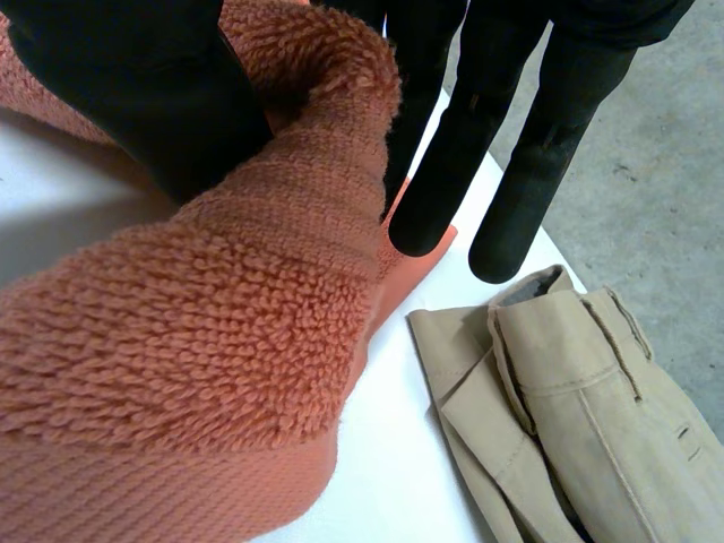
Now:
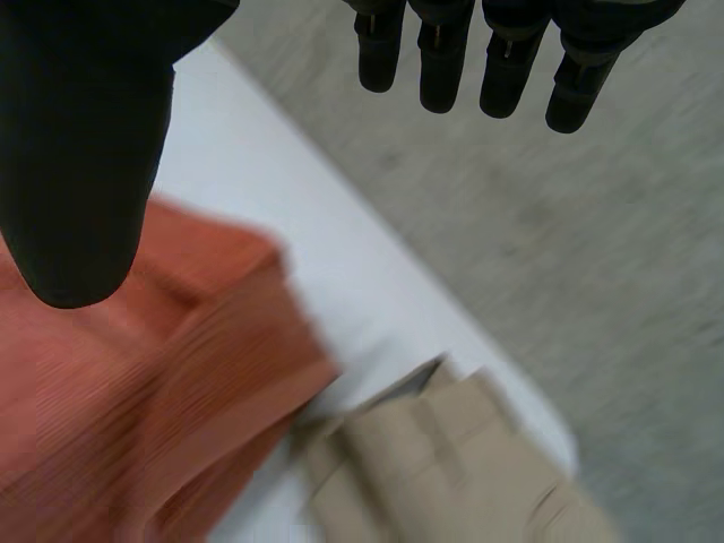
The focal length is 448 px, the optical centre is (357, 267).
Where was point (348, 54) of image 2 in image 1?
out of view
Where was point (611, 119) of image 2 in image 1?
out of view
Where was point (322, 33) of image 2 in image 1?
out of view
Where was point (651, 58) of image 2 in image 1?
out of view
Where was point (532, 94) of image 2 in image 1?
out of view
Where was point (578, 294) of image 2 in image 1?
[691, 226]
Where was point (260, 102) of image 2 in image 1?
out of view
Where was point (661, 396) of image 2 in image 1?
out of view
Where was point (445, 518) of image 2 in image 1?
[633, 441]
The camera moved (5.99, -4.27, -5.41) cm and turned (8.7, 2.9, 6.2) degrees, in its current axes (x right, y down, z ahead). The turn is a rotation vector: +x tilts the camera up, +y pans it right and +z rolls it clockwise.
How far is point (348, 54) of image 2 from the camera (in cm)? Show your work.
In image 1: out of view, so can't triangulate
Depth ~ 60.7 cm
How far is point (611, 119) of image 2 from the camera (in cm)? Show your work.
In image 1: out of view, so can't triangulate
Depth ~ 50.4 cm
